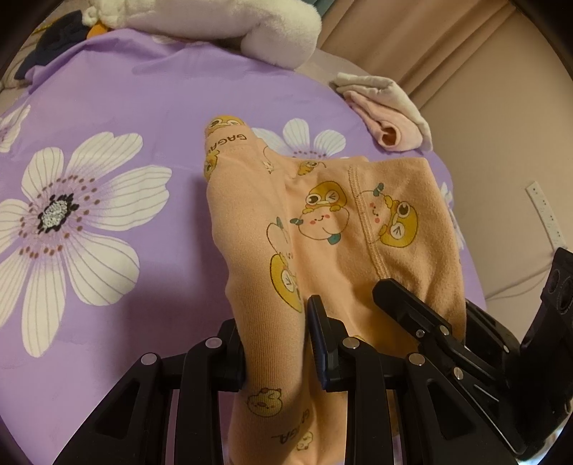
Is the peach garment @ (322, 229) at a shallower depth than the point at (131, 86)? Yes
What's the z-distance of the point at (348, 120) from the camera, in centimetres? Somewhere near 41.3 centimetres.
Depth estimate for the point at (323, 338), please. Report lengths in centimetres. The depth is 8.1 centimetres.
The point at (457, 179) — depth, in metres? The depth is 0.907 metres.
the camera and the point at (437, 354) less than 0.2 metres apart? Yes
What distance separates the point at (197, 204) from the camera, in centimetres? I'd say 20.5 centimetres.
